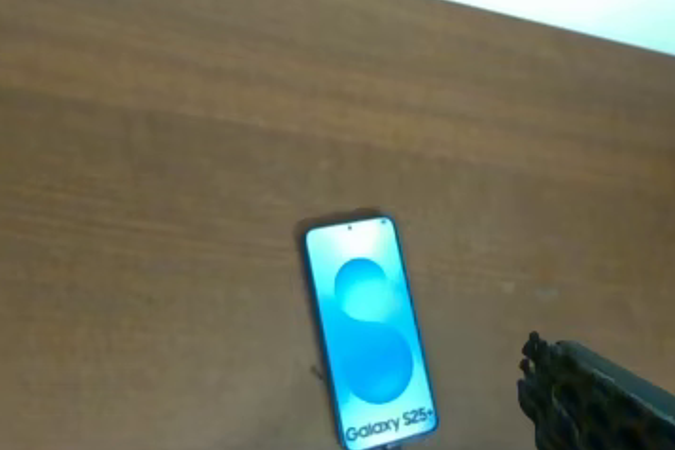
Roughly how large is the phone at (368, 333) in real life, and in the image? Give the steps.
Real size ≈ 15.8 cm
Endpoints: (345, 220), (391, 440)
Size in the image = sqrt((391 - 345)^2 + (440 - 220)^2) = 225 px
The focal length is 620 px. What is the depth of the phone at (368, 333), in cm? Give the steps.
Depth = focal length * real size / size in the image = 620 * 15.8 / 225 = 43.5 cm
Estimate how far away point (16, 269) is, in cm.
39.7
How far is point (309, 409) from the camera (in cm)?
42.8
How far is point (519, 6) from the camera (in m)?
0.560
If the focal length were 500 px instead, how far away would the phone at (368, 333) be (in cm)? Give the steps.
Depth = focal length * real size / size in the image = 500 * 15.8 / 225 = 35.1 cm
